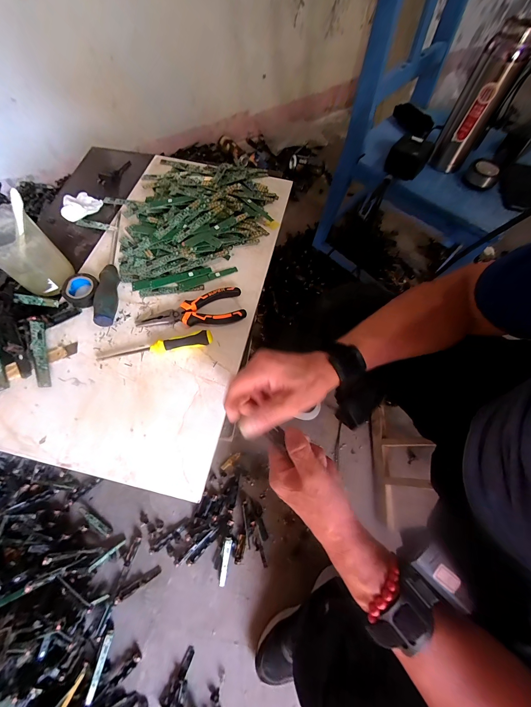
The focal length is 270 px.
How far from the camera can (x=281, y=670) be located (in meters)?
0.539

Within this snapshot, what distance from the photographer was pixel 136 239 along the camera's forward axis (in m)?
0.451

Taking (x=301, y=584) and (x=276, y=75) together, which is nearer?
(x=301, y=584)

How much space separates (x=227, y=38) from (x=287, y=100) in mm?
268

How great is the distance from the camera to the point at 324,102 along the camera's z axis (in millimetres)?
1027

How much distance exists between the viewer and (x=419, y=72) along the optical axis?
1.670 ft

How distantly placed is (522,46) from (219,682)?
1.232m

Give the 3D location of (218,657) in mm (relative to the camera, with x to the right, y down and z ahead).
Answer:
(-101, 651, 574)

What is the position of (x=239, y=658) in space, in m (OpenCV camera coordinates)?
(-0.056, 0.657, 0.578)

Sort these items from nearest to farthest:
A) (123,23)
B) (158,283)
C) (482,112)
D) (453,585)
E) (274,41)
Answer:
(453,585) → (158,283) → (482,112) → (123,23) → (274,41)

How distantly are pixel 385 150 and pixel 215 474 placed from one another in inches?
34.23

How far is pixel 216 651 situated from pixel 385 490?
0.514 meters

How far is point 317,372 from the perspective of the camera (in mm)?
286

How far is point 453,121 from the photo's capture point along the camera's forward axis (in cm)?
51.3

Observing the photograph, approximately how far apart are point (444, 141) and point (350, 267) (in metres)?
0.345

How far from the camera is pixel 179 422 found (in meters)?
0.347

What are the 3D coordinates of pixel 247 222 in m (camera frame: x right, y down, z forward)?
(-0.032, -0.230, 0.471)

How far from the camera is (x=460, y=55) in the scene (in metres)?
0.913

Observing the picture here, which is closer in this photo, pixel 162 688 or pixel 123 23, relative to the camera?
pixel 162 688

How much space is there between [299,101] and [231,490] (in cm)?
135.8

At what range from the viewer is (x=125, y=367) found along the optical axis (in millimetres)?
371

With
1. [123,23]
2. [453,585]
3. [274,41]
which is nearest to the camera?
[453,585]

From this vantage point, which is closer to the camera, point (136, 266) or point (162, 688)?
point (136, 266)
